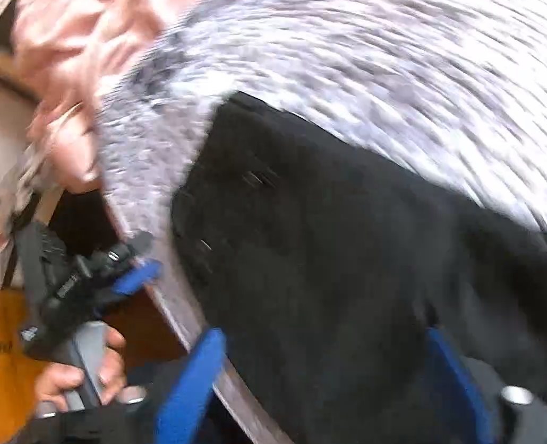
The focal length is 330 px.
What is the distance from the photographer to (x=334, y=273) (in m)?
0.24

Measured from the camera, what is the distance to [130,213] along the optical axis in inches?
18.82

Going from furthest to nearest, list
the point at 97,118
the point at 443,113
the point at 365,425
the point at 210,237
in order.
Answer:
the point at 97,118
the point at 210,237
the point at 443,113
the point at 365,425

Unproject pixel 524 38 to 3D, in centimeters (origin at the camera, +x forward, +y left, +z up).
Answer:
(23.0, -25.5, 20.9)

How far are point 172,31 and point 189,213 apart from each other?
293mm

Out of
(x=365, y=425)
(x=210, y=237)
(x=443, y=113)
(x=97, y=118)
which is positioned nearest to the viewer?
(x=365, y=425)

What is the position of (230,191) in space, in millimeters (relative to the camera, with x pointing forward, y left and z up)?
(328, 44, 31)

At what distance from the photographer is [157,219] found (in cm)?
44.4

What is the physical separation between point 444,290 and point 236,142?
0.24 m

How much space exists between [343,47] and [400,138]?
148 millimetres

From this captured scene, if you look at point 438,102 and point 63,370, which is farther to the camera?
point 438,102

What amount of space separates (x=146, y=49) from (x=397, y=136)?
0.39 m

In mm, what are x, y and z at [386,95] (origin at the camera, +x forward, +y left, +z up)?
(298, -109, 130)

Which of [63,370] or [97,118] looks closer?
[63,370]

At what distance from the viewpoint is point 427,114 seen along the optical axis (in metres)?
0.27

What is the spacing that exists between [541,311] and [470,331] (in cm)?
5.8

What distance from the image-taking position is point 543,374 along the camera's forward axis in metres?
0.16

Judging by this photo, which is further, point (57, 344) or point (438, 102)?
point (438, 102)

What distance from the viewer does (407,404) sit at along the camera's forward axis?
20.1 cm

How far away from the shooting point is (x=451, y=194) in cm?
21.1

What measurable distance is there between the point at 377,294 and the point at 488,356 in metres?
0.10

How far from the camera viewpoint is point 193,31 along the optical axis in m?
0.44

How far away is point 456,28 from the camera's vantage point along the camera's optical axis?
27.4 centimetres
